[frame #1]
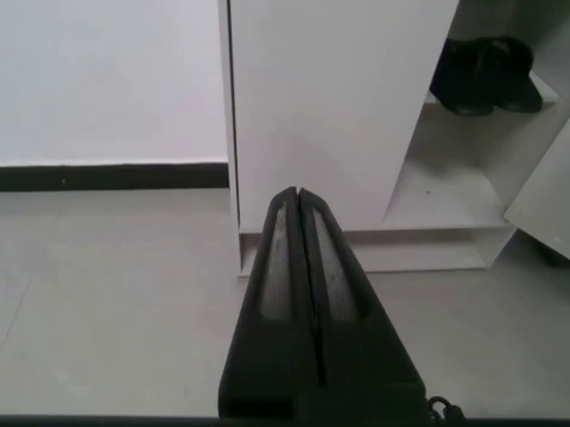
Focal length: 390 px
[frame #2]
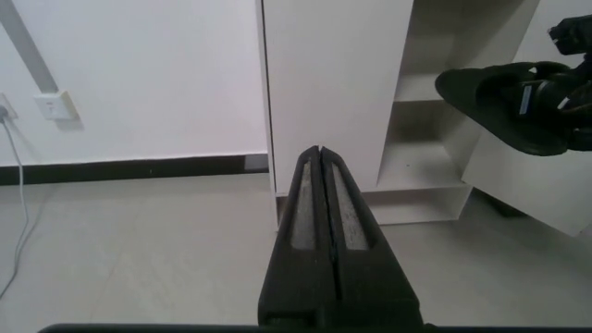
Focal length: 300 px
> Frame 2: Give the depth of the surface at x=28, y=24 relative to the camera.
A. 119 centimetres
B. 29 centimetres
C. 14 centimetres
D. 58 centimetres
D.
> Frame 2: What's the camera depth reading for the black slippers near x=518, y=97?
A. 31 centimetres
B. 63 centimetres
A.
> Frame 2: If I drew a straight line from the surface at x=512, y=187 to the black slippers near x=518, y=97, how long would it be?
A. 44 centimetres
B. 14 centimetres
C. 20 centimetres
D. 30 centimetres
D.
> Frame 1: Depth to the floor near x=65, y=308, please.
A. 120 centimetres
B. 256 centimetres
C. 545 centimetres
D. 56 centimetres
D.
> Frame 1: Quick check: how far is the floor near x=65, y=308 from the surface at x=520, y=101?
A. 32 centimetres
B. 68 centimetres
B.
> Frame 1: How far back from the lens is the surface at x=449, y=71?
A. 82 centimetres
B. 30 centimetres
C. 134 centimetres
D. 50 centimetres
D.
